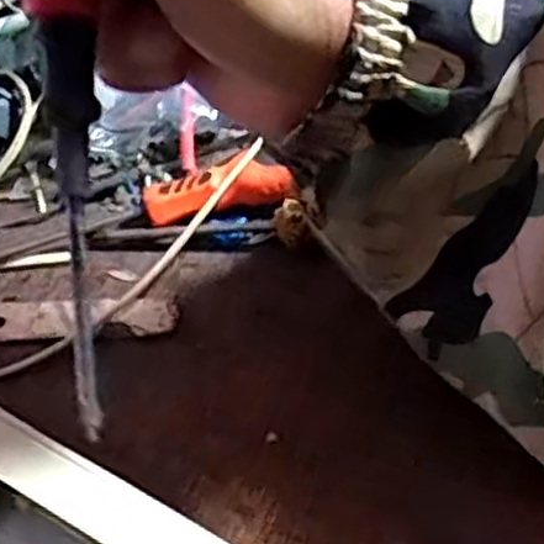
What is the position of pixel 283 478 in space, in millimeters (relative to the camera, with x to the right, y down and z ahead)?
(5, 81, 326)

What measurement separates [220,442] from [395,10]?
18.6cm

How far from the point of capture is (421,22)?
0.228 m

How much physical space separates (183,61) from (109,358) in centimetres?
15.1

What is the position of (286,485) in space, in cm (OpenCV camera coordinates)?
(0.6, 8.4, 32.4)

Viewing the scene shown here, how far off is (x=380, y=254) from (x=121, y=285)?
0.511 ft

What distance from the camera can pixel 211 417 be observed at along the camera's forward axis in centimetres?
34.4

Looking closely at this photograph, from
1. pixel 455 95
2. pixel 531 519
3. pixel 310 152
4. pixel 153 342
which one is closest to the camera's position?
pixel 455 95

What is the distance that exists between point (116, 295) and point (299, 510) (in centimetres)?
12.9

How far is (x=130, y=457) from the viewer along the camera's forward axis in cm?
34.0

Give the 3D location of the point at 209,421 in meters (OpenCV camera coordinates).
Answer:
(-0.025, 0.061, 0.344)

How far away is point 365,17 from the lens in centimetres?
22.6

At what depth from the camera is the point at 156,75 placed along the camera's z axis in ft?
0.865

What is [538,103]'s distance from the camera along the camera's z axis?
236 mm

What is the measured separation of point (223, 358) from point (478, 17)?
0.621ft

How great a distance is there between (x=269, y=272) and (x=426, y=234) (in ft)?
0.404

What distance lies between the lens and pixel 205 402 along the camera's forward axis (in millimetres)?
349

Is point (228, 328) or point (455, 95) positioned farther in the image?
point (228, 328)

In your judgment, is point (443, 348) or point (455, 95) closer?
point (455, 95)

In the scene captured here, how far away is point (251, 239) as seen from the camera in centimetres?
39.1

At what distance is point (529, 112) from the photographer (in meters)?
0.238

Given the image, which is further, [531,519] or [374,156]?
[531,519]

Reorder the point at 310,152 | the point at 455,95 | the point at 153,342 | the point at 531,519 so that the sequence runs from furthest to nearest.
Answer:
the point at 153,342 > the point at 531,519 > the point at 310,152 > the point at 455,95
